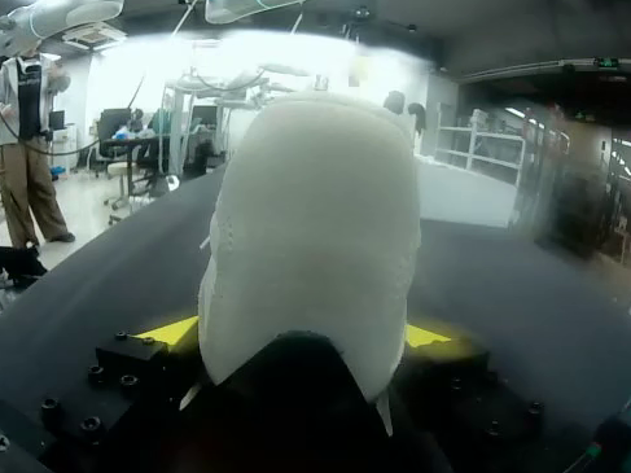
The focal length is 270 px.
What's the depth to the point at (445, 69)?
Roughly 4.1 meters from the viewpoint.
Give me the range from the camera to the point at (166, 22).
It's 3.1 meters away.
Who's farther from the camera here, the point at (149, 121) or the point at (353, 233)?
The point at (149, 121) is the more distant one.
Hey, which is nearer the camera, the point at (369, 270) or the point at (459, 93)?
The point at (369, 270) is nearer the lens.
